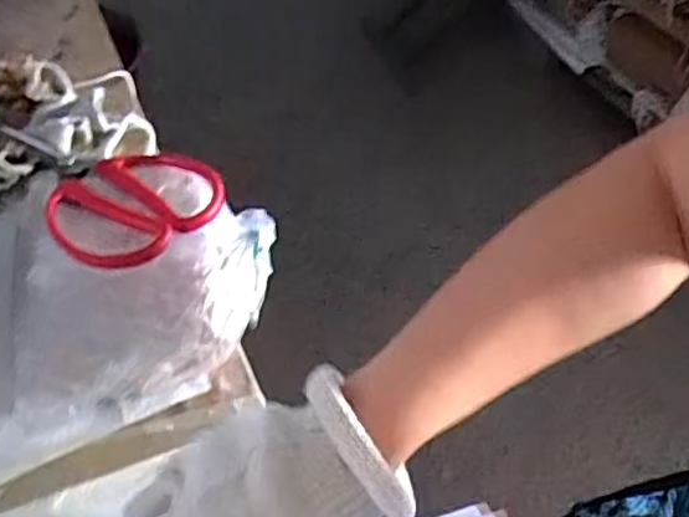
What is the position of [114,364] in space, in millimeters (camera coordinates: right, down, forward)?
(-122, 57, 376)

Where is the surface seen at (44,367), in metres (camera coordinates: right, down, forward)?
(-0.156, 0.056, 0.368)

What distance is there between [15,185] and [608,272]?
0.39 metres

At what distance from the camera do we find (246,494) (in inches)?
11.53

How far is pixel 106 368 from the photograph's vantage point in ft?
1.23

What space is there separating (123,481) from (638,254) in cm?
29.2

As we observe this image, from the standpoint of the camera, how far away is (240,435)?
1.017 ft

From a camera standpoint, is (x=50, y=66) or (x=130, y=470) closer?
(x=130, y=470)

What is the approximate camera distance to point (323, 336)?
2.078ft

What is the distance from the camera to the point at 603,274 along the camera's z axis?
12.45 inches

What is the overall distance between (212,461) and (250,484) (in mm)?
22

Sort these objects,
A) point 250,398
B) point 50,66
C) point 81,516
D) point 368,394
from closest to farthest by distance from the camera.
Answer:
point 368,394
point 81,516
point 250,398
point 50,66

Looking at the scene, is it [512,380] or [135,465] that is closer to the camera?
[512,380]

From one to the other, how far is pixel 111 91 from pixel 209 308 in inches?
11.13

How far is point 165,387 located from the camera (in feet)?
1.34

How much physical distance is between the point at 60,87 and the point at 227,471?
355 millimetres

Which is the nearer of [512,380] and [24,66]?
[512,380]

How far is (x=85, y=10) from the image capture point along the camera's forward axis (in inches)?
25.35

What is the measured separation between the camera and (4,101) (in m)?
0.55

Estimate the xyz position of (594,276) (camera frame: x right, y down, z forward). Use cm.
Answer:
(11.7, 0.8, 31.5)

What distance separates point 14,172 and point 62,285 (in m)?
0.14

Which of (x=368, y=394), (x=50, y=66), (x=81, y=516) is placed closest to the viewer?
(x=368, y=394)

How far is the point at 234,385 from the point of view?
0.42 m
